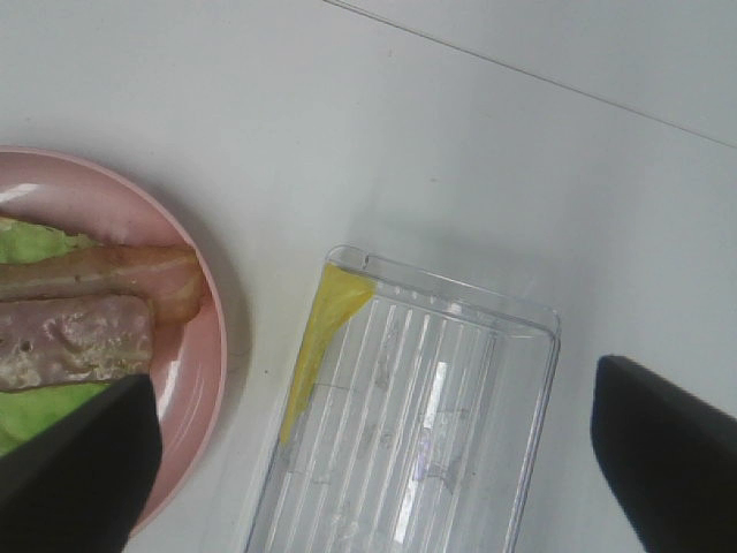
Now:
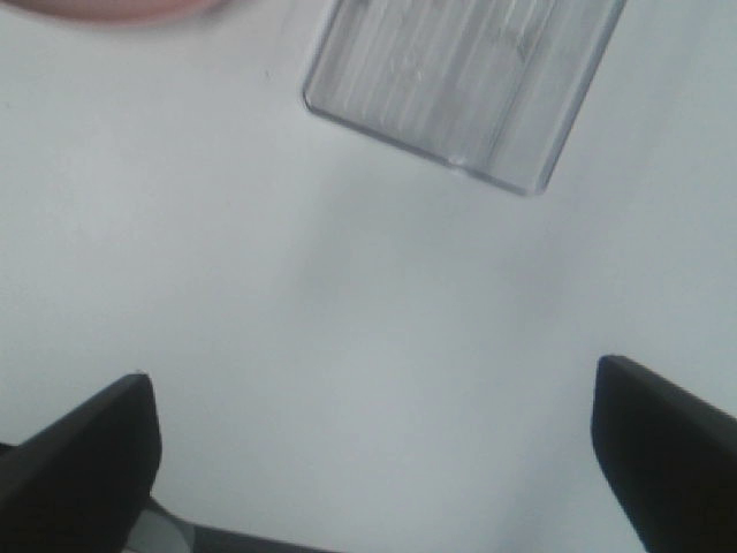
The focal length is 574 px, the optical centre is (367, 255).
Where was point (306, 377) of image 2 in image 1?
out of view
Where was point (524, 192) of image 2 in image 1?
out of view
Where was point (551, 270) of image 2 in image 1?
out of view
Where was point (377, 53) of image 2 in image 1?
[308, 514]
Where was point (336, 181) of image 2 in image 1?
out of view
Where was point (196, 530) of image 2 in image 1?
out of view
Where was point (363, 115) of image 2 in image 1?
out of view
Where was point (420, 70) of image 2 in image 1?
[353, 522]
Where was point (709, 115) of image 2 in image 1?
hidden
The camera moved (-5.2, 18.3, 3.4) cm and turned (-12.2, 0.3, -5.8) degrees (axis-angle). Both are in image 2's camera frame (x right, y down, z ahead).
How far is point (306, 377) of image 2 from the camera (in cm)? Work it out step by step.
Same point in image 1: out of view, so can't triangulate
Depth ≈ 34.0 cm
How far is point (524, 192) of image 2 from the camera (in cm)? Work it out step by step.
Same point in image 1: out of view, so can't triangulate
Depth ≈ 34.9 cm
